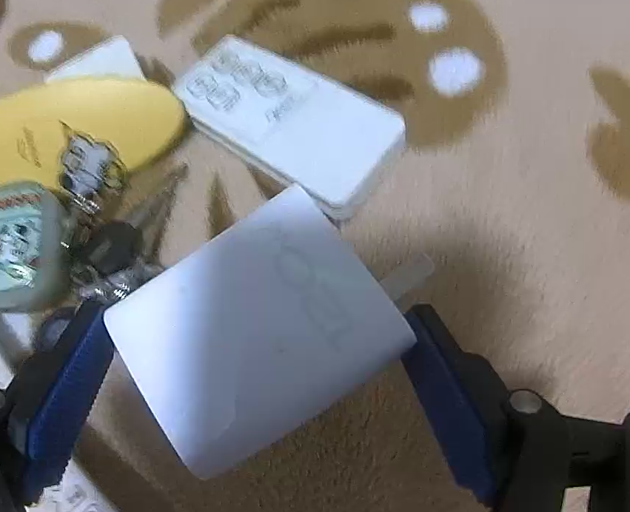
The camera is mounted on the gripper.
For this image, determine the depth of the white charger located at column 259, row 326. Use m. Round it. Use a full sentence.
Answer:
The white charger located at column 259, row 326 appears at a camera distance of 0.10 m.
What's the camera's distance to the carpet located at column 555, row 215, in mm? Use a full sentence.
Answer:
Looking through the camera, the carpet located at column 555, row 215 is about 169 mm away.
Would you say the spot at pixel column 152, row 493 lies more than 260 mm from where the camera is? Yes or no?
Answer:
no
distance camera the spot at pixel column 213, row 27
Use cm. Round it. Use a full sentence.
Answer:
The camera is separated from the spot at pixel column 213, row 27 by 23 cm.
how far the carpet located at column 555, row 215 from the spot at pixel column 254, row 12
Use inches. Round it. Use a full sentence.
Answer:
Going straight from the carpet located at column 555, row 215 to the spot at pixel column 254, row 12 covers 7 in.
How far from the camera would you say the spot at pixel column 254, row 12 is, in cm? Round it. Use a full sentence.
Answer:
The range from the camera to the spot at pixel column 254, row 12 is 23 cm.
